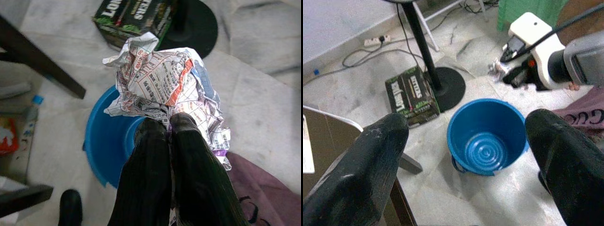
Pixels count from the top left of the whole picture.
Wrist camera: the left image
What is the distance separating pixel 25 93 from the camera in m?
0.677

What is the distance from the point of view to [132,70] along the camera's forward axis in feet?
0.340

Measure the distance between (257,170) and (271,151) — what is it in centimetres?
9.5

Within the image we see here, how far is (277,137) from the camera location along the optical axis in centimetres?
60.9

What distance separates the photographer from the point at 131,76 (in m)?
0.104

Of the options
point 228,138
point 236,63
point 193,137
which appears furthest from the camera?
point 236,63

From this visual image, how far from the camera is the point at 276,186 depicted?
0.536 m

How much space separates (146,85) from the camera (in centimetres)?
10.1

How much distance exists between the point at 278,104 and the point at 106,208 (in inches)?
26.02

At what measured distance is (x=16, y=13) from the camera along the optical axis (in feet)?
2.463

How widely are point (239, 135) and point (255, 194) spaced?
0.237m

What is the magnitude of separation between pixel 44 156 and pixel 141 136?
68.4 cm

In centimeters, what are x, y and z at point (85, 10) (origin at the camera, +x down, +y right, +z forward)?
(-39.5, -25.4, 73.7)

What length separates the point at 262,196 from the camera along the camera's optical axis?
40.1 cm

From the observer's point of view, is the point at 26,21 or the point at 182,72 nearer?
the point at 182,72

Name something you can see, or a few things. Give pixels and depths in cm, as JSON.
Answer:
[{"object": "crumpled newspaper", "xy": [164, 80], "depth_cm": 10.2}]

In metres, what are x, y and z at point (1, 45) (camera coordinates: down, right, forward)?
(-0.117, -0.267, 0.337)

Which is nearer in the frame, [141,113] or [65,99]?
[141,113]
